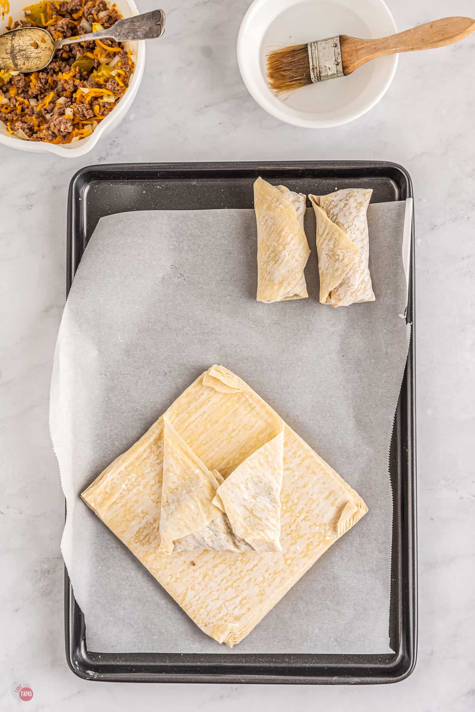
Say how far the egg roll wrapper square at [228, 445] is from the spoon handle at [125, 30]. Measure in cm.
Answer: Estimated: 34.6 centimetres.
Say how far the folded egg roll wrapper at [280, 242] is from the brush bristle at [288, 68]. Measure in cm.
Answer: Estimated: 15.1 centimetres.
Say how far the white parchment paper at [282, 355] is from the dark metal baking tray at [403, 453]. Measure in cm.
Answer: Estimated: 13.0 centimetres.
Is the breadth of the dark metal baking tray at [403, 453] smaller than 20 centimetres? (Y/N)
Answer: N
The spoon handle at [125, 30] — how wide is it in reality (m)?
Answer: That'd be about 0.017 metres.
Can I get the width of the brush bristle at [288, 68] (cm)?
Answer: Roughly 4.4 centimetres.
